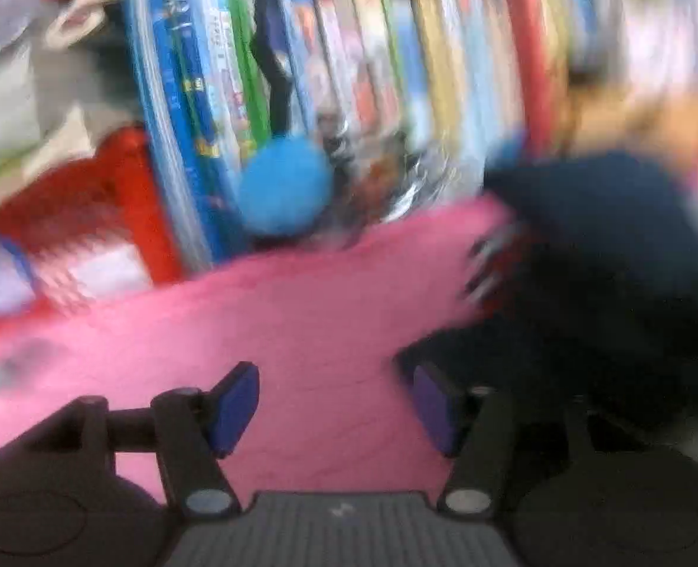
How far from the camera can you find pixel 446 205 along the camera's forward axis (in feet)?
1.22

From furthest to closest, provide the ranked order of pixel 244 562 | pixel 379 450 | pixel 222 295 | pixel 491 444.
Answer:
pixel 222 295
pixel 379 450
pixel 491 444
pixel 244 562

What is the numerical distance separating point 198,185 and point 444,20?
264 mm

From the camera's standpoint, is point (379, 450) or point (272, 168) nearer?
point (379, 450)

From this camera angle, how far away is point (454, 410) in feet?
0.32

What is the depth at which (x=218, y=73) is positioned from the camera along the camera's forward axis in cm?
29.6

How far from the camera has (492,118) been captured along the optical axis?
1.292 ft

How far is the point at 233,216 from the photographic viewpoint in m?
0.34

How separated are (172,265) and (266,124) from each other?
13.4cm

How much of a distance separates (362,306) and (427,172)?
6.63 inches

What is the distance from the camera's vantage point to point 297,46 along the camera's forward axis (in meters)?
0.32

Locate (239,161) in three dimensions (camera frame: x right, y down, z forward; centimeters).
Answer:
(-8.5, -9.4, 32.7)

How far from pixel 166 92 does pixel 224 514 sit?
12.30 inches

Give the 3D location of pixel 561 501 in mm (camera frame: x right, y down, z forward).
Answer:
(33, 34, 57)

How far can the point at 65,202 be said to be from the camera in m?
0.29

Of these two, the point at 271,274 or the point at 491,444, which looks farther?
the point at 271,274

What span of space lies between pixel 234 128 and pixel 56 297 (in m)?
0.21

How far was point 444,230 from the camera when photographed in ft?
1.10

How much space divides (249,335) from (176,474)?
0.19m

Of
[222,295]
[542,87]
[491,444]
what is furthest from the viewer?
[542,87]

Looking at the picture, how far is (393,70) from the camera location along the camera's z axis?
0.36m

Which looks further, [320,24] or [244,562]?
[320,24]

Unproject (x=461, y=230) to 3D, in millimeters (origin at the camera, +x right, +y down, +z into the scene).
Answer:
(88, -41, 336)
